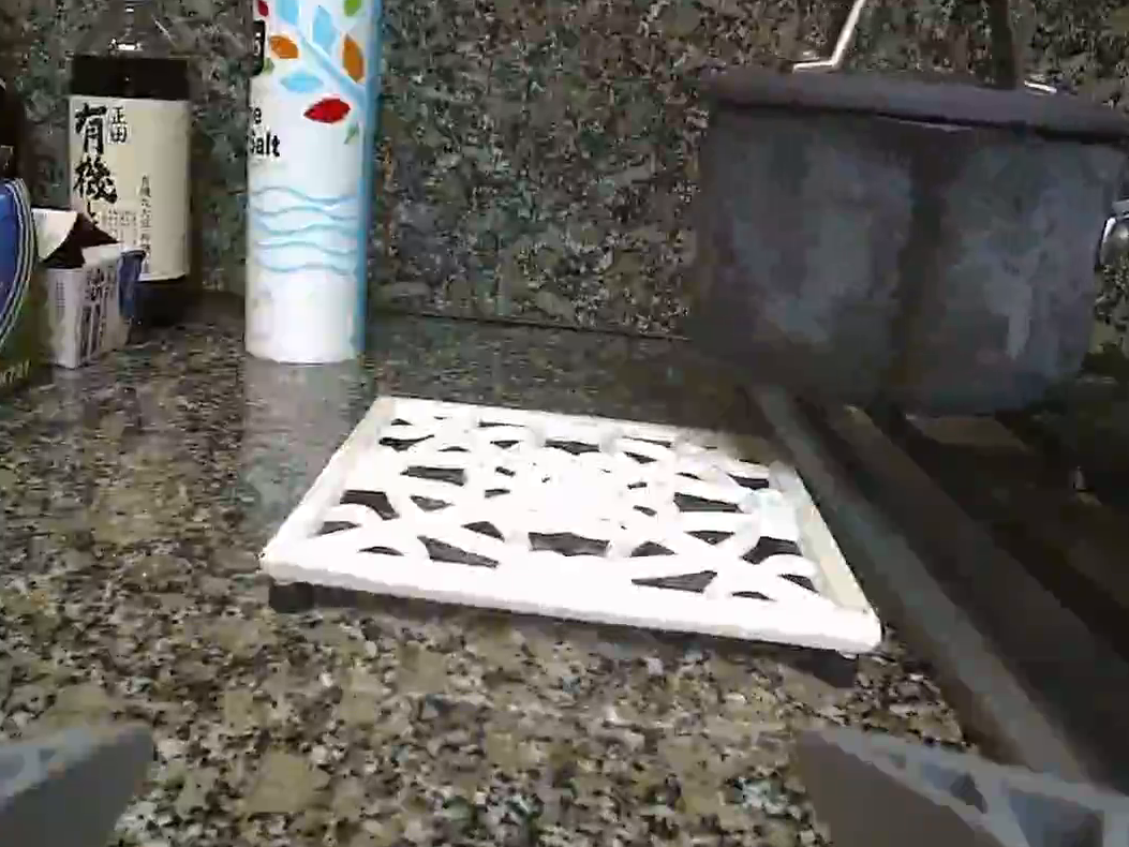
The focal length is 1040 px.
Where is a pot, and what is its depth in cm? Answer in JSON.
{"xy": [901, 235], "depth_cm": 32.1}
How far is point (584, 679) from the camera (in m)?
0.278
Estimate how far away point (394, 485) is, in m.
0.353
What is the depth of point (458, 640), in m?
0.292
